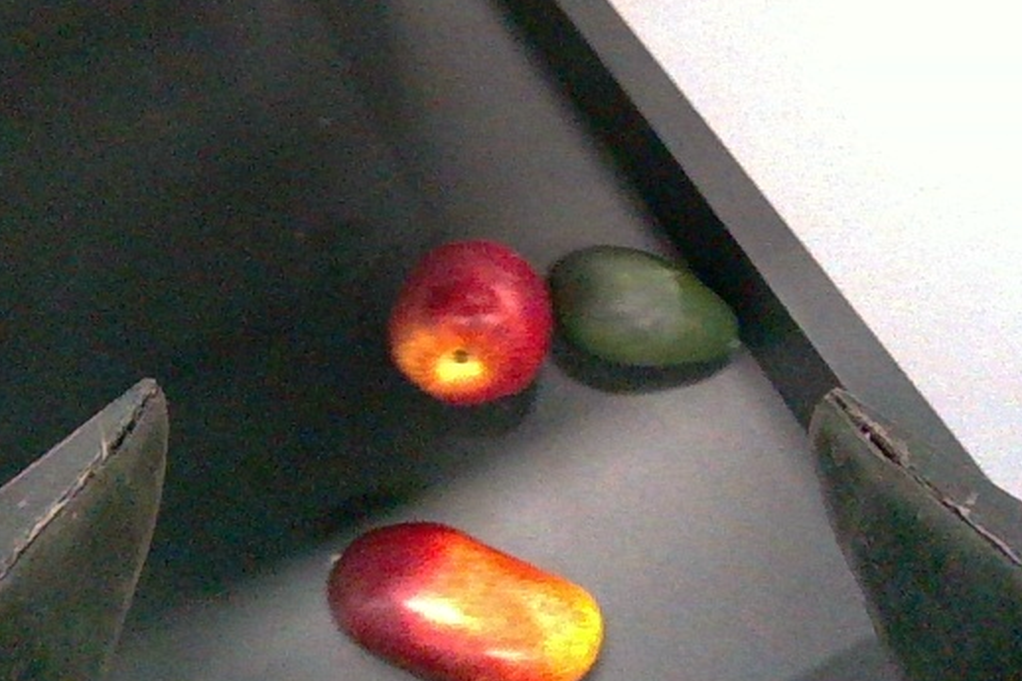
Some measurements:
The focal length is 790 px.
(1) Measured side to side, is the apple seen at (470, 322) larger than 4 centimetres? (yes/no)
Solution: yes
